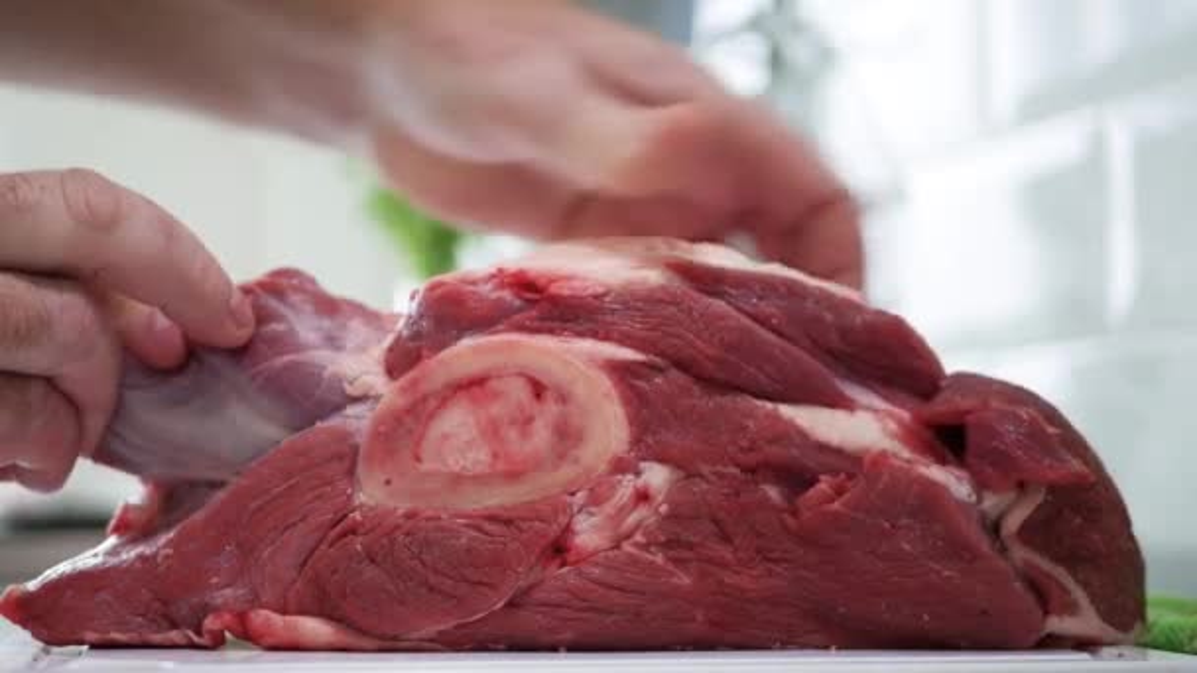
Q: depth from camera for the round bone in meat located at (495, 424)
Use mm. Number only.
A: 444
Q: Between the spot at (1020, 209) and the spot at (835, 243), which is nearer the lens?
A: spot at (835, 243)
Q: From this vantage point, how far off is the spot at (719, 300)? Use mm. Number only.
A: 459
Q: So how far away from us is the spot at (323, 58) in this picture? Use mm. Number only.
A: 459
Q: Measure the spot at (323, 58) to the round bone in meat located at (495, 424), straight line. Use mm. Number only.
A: 88
